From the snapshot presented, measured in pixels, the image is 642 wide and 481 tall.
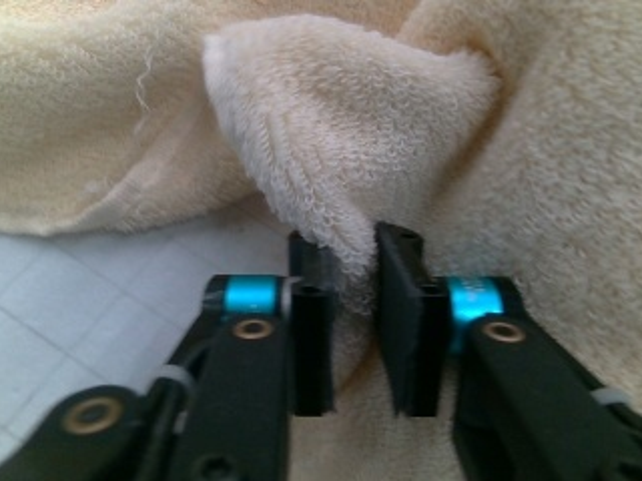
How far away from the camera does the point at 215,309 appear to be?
0.080 m

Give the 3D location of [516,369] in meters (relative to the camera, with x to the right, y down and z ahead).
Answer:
(0.028, 0.019, 0.063)

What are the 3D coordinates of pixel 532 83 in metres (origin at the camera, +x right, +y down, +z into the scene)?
(0.042, -0.031, 0.088)

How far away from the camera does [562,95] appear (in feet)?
0.274

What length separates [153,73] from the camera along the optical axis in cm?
9.9

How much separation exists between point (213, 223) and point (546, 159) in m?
0.076

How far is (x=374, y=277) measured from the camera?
0.317 feet

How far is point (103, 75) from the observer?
96mm

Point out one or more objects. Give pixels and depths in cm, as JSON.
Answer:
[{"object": "towel", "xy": [346, 151], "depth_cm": 9.5}]

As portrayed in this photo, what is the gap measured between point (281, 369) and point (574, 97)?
0.239 feet

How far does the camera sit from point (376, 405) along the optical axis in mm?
95

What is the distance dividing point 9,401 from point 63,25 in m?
0.087

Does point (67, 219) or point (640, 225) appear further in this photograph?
point (67, 219)

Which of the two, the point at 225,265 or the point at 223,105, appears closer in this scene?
the point at 223,105

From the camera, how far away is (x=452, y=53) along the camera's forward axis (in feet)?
0.326

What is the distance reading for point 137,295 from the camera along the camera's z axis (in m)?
0.114

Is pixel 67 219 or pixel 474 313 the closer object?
pixel 474 313

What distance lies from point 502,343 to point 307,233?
0.044 m
